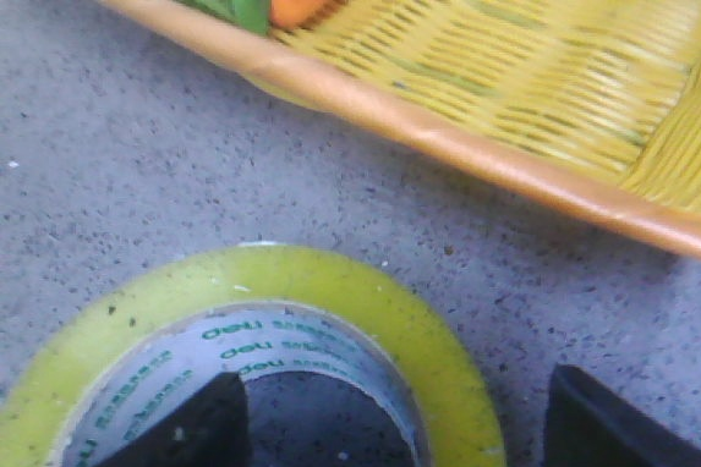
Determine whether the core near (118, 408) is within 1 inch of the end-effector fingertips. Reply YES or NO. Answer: NO
